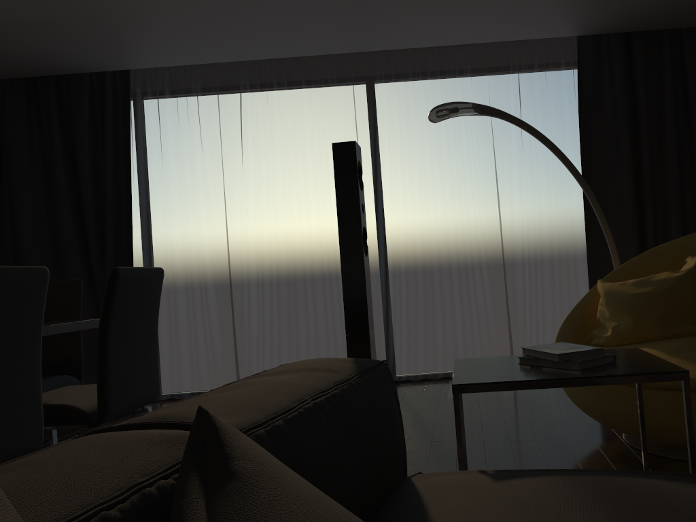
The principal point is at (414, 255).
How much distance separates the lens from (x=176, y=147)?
4.84m

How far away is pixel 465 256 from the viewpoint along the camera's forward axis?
4.79 metres

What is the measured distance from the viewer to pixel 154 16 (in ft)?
11.7

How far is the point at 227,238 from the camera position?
15.7ft

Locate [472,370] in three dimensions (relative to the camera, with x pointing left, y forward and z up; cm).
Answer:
(-17, 175, -34)

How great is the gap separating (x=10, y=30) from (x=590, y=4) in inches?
141

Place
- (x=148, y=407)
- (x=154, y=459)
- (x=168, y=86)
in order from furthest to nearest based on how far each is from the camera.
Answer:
1. (x=168, y=86)
2. (x=148, y=407)
3. (x=154, y=459)

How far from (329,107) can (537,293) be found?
2.23 metres

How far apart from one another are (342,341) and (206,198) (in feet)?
5.22

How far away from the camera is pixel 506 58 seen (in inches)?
192

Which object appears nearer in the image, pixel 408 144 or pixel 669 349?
pixel 669 349

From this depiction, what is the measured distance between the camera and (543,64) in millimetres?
4829

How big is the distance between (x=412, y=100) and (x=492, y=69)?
2.27 feet

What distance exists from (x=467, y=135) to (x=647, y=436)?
2.89 m

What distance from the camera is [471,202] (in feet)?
15.7

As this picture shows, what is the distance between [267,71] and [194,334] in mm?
2178

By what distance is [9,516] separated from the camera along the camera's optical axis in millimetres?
420

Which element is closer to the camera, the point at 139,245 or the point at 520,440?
the point at 520,440

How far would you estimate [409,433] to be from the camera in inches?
127

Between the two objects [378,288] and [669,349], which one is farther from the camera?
[378,288]

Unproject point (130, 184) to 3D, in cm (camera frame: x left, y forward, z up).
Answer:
(220, 464, 55)

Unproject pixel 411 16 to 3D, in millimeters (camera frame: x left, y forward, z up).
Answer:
(13, 3828, 1526)

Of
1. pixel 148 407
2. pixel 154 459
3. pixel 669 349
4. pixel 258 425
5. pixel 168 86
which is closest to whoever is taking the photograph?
pixel 154 459
